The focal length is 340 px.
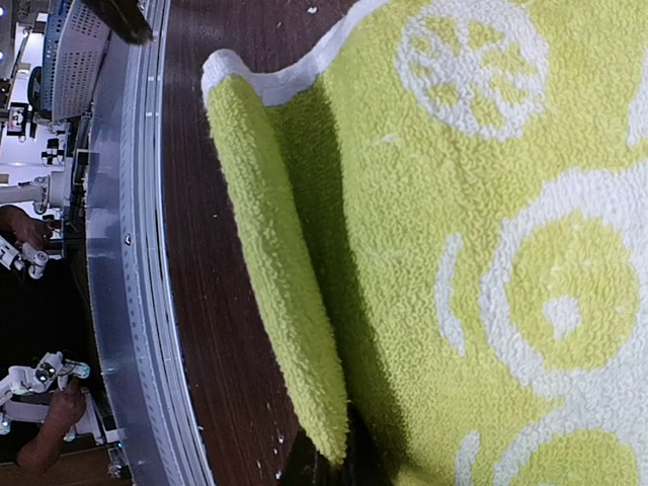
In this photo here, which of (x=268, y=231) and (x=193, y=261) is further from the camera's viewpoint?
(x=193, y=261)

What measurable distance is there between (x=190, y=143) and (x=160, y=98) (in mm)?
88

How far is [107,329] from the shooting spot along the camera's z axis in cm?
41.9

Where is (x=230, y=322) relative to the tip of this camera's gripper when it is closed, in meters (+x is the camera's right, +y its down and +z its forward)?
(-0.045, -0.018, 0.053)

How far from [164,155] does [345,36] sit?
0.175 meters

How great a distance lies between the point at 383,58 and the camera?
0.068 metres

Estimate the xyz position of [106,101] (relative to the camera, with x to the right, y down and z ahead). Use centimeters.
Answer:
(-35.3, -22.1, 43.6)

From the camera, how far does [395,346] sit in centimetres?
7.1

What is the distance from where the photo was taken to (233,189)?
8.0 centimetres

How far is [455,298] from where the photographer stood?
0.062 metres

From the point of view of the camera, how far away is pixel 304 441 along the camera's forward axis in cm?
7.3

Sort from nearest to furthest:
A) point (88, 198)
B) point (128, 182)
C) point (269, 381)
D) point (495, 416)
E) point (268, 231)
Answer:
point (495, 416) < point (268, 231) < point (269, 381) < point (128, 182) < point (88, 198)

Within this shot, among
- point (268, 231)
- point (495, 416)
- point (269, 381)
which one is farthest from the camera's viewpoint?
point (269, 381)

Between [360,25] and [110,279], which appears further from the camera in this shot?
[110,279]

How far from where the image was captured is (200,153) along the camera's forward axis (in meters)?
0.164

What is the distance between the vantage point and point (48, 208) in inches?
29.67

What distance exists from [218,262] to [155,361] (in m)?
0.146

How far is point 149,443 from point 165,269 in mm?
244

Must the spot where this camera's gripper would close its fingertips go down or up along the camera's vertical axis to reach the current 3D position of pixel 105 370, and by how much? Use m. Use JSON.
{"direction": "down", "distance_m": 0.180}

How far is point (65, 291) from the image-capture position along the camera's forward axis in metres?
0.703

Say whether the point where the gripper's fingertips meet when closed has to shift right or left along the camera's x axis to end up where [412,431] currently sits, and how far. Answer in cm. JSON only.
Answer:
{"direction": "right", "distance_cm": 1.8}

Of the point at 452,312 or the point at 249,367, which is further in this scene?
the point at 249,367

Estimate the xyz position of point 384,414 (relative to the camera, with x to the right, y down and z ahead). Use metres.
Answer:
(0.013, 0.042, 0.075)

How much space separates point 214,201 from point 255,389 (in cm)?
8.6

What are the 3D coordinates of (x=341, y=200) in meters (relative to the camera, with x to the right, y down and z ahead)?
(0.003, -0.009, 0.081)

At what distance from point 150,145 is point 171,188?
6.7 centimetres

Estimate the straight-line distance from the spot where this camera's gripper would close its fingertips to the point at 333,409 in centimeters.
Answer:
2.6
